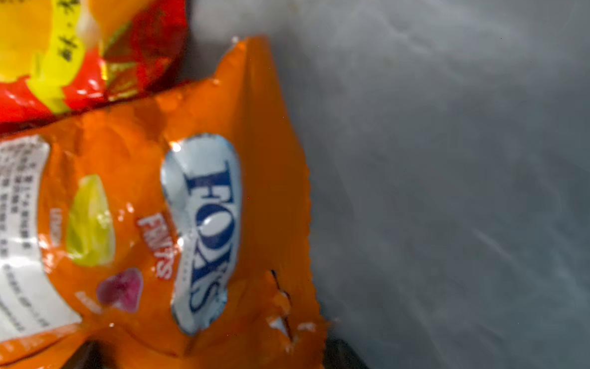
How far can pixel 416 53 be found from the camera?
7.8 centimetres

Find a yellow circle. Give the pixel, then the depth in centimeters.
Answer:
(34, 7), 6.1 centimeters

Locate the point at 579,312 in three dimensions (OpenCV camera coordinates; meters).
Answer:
(0.059, 0.026, 0.092)

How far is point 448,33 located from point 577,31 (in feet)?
0.066

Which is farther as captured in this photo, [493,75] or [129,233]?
[493,75]

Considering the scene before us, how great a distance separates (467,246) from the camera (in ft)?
0.295

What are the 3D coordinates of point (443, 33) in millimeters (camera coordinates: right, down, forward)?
(29, -29, 76)

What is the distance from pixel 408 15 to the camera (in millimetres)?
75

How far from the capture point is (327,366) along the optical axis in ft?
0.323

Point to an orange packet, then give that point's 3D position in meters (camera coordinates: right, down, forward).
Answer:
(139, 229), at (-0.029, 0.008, 0.058)

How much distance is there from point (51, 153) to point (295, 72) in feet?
0.186

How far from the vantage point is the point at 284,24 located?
7.7 centimetres

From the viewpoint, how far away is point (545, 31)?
0.247ft

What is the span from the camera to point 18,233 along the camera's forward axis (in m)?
0.055

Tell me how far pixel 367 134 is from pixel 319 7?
0.095ft

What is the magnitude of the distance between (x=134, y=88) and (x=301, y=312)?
68 mm

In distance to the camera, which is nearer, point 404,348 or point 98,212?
point 98,212

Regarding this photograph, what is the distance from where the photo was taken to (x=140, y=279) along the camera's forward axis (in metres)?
0.061

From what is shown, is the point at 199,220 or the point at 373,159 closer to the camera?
the point at 199,220
